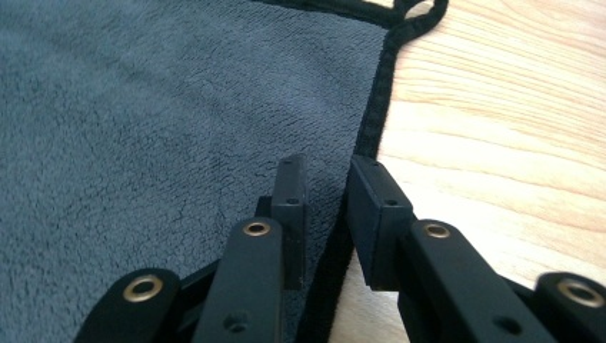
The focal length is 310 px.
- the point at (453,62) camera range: 151 mm.
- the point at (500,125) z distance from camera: 135 mm.
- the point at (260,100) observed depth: 131 mm.
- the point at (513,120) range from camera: 137 mm.
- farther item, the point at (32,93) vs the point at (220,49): The point at (220,49).
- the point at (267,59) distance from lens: 141 mm.
